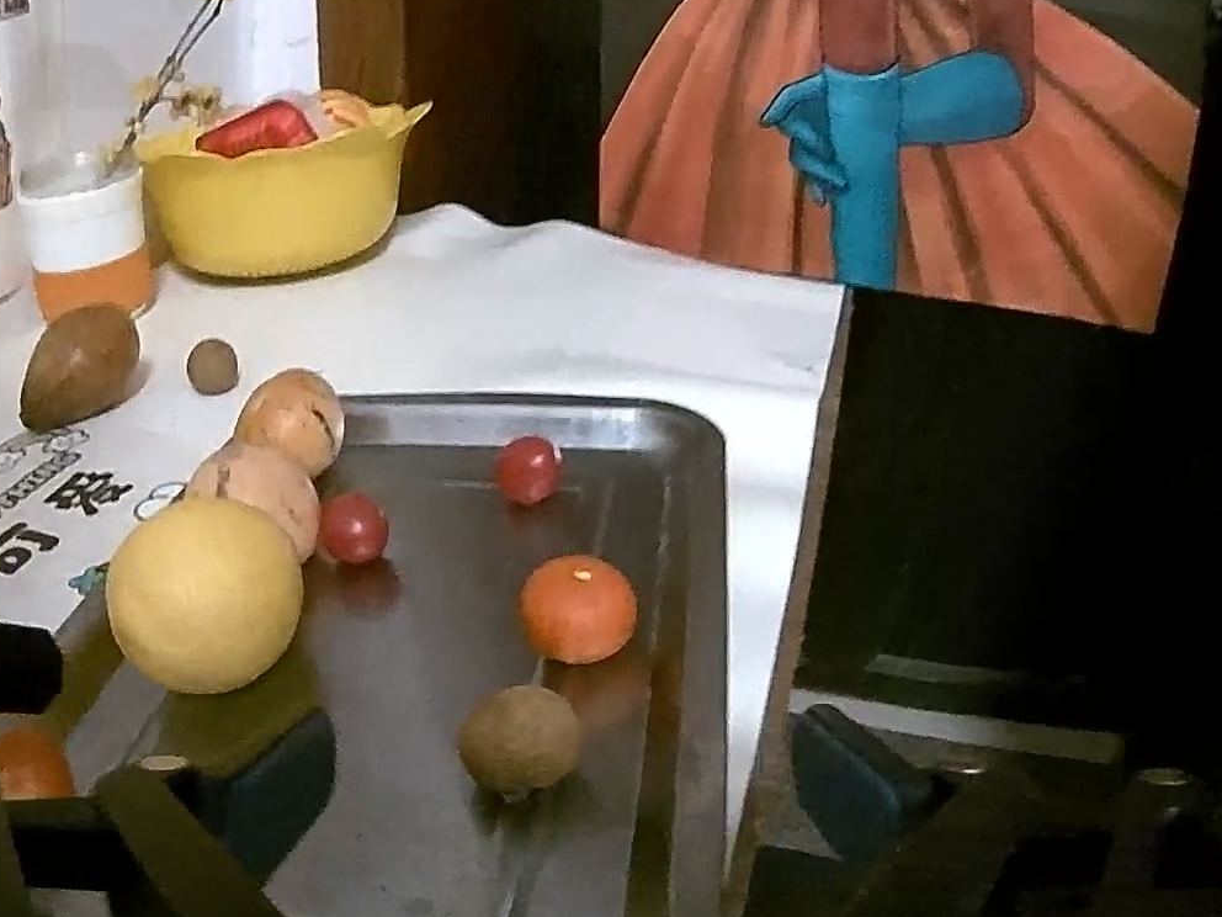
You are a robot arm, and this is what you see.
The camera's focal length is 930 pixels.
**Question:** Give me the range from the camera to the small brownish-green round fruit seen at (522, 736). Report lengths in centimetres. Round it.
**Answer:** 22 cm

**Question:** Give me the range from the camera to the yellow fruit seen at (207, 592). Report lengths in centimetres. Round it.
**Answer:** 23 cm

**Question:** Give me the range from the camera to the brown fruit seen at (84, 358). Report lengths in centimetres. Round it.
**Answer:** 40 cm

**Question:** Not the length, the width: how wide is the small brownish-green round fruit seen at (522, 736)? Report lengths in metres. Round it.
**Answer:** 0.03 m

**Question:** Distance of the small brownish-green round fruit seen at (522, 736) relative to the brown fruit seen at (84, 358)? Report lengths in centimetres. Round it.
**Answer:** 32 cm

